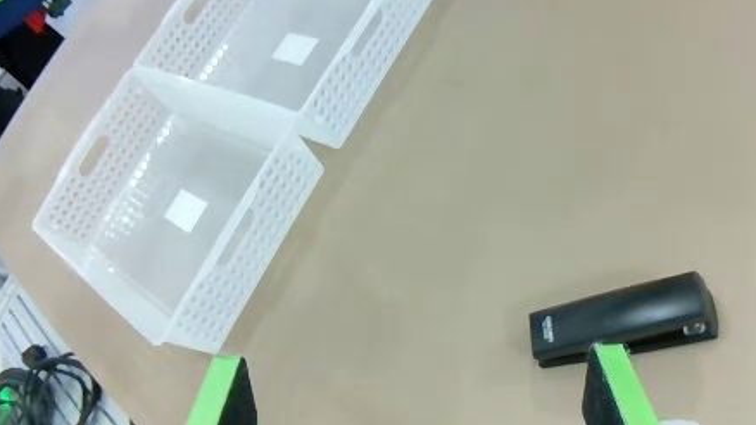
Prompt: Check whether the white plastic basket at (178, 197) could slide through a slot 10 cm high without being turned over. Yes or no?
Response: yes

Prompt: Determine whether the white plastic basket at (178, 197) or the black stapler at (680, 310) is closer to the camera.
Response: The black stapler sits closer.

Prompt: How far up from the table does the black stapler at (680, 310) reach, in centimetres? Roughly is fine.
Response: Its top is 5 cm up.

